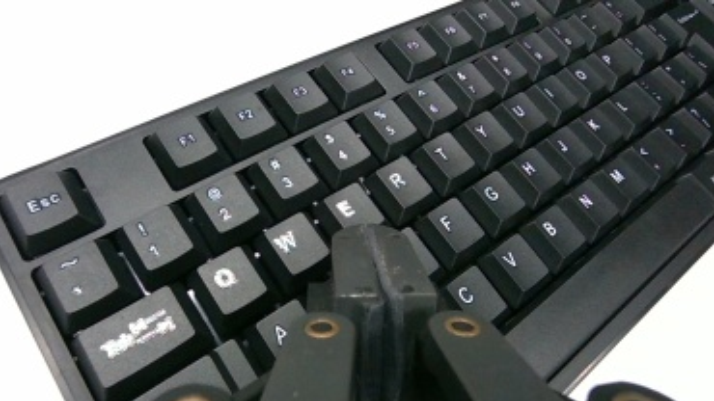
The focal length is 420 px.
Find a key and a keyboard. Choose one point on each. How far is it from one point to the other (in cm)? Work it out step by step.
Key: at (49, 211), depth ≈ 10.1 cm
Keyboard: at (126, 193), depth ≈ 11.0 cm
Gap in the image plane ≈ 1.5 cm
Depth gap = 11.0 - 10.1 = 0.9 cm
Distance = sqrt(gap in the image plane^2 + depth gap^2) = sqrt(1.5^2 + 0.9^2) = 1.7 cm
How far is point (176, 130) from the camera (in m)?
0.12
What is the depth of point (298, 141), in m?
0.12
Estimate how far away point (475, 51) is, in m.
0.16
